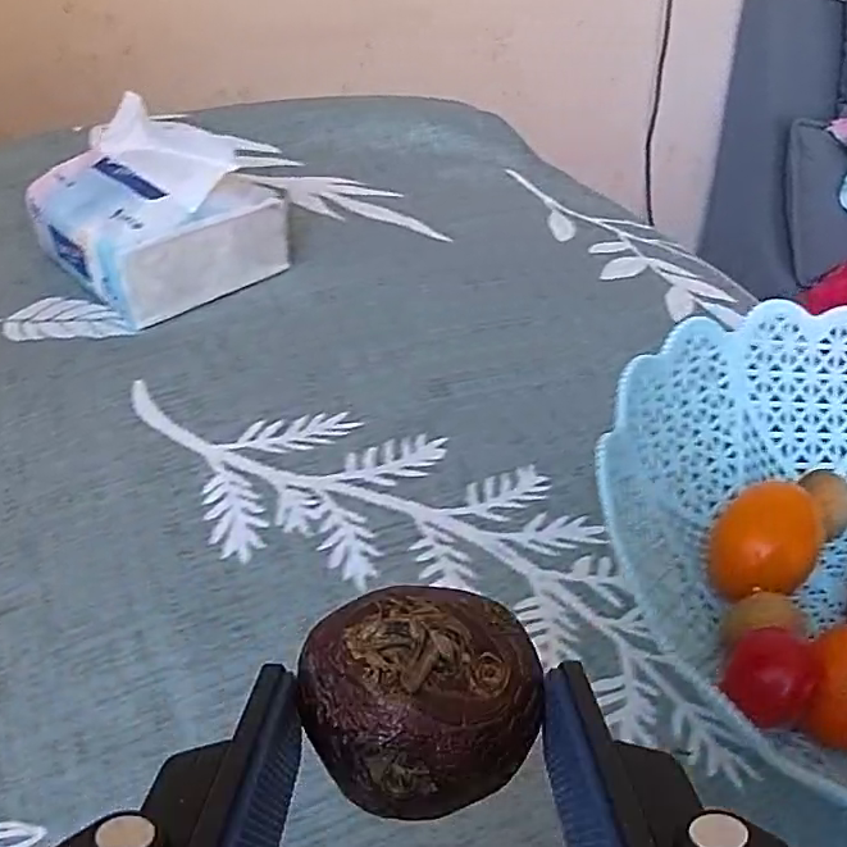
Does the small red fruit near [774, 669] fail to be farther from the lens than the dark wrinkled fruit near [418, 687]?
Answer: no
If the small red fruit near [774, 669] were pushed directly toward the centre of the photo, which way would it move in the image, left or right?
Answer: left
Is a rightward move in the image the correct choice for getting from the small red fruit near [774, 669] to the dark wrinkled fruit near [418, 687]?
Answer: no
